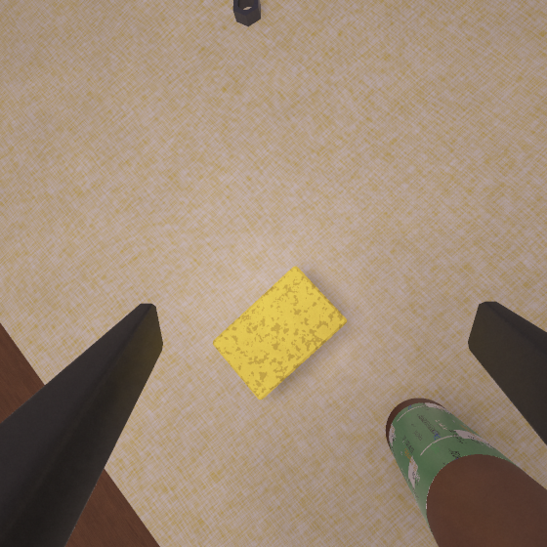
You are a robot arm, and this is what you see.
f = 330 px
Q1. Tell me which way, left or right, the TCP should go for the point at (425, 82).
A1. right

Q2. Point the gripper at the sponge: going by the camera picture, up or down?
A2. down

Q3. Find the depth of the bottle. I need it in mm.
A3. 159

Q4. What move in the gripper's own frame would carry the fingertips to the nut? I need it in mm.
A4. 42 to the left, then 141 up, then 330 forward

Q5. How much lateral travel brings the tool tip in line with the bottle? I need it in mm.
A5. 79 to the right

Q6. The gripper should point straight at the point at (443, 529). How far must it move in each in-plane direction? I need it in mm.
A6. 67 to the right, then 120 down

Q7. how far forward along the tool axis is the sponge relative to the finger tips
I need it in mm.
A7. 141

Q8. For the hand to aim right at the bottle, up or down according to its camera?
A8. down

